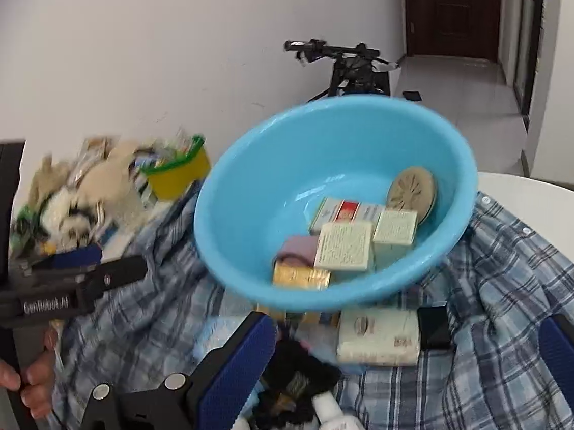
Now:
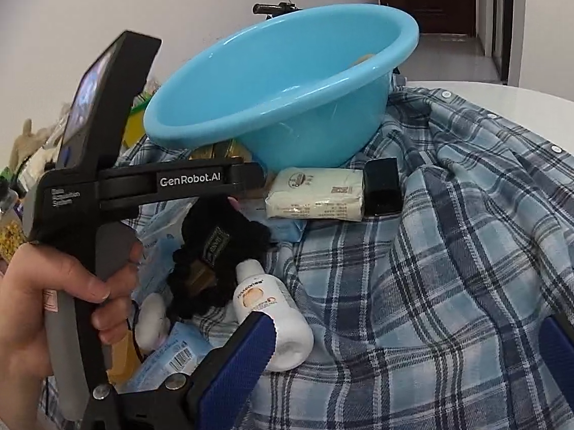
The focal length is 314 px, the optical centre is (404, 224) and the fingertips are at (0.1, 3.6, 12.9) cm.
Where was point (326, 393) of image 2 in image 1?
out of view
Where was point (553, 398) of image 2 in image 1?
out of view
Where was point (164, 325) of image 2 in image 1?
out of view
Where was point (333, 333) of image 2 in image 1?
out of view
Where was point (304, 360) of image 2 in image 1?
out of view
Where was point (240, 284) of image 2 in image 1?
[326, 423]
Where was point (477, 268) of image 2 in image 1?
[503, 410]
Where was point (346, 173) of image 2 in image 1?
[403, 317]
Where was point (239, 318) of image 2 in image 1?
out of view
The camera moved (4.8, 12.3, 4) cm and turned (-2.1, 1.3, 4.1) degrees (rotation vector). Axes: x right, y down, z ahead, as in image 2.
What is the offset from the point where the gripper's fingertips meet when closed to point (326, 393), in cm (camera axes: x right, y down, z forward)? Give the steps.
In image 1: out of view, so can't triangulate
Estimated depth ≈ 15.7 cm
Right of the camera ≈ -4.4 cm
Down from the camera ≈ 9.7 cm
Offset = (right, down, depth) − fingertips = (-4.4, 9.7, 15.7) − (0.1, 3.6, 12.9) = (-4.5, 6.1, 2.8) cm
Between the fingers? no
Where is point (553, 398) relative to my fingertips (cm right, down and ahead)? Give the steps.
In image 1: out of view, so can't triangulate
Estimated depth ≈ 13.5 cm
Right of the camera ≈ 8.0 cm
Down from the camera ≈ 9.3 cm
Offset = (right, down, depth) − fingertips = (8.0, 9.3, 13.5) − (0.1, 3.6, 12.9) = (7.9, 5.7, 0.6) cm
Between the fingers? no
